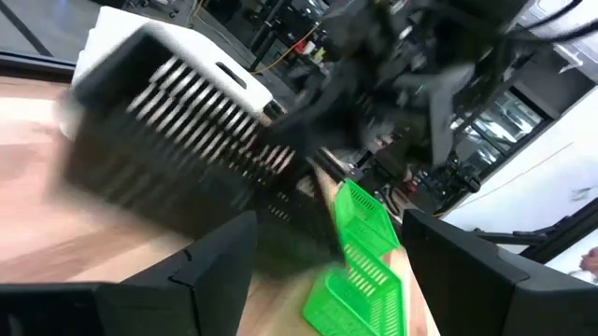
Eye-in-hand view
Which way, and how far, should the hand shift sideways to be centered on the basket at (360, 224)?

right: 3.6 in

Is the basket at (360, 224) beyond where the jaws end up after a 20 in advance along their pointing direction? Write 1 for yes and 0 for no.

0

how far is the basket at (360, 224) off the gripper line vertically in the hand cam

down: 8.4 in

